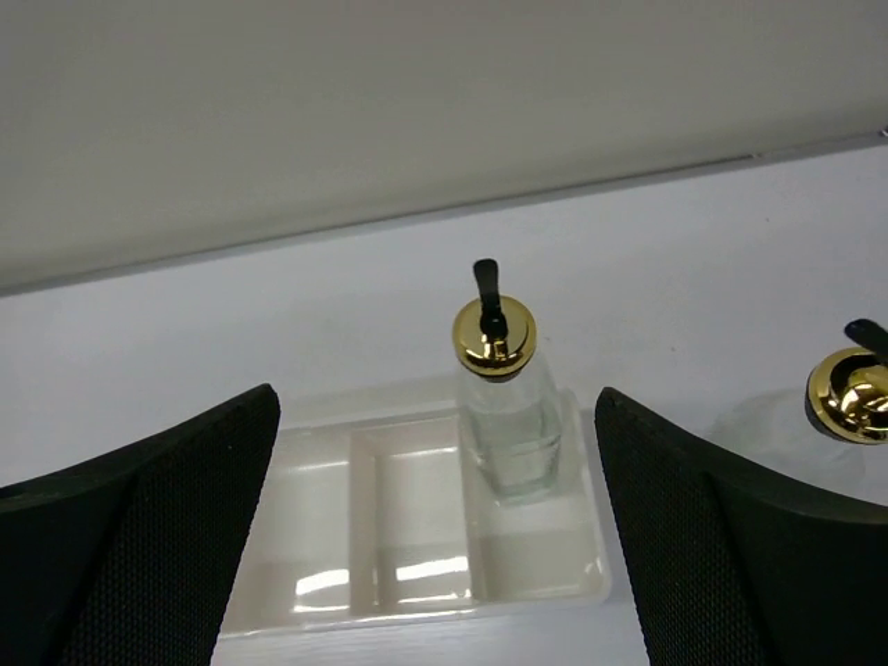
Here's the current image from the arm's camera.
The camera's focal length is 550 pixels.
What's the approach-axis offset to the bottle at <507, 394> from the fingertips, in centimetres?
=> Approximately 6.1 cm.
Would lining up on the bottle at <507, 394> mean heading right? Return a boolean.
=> True
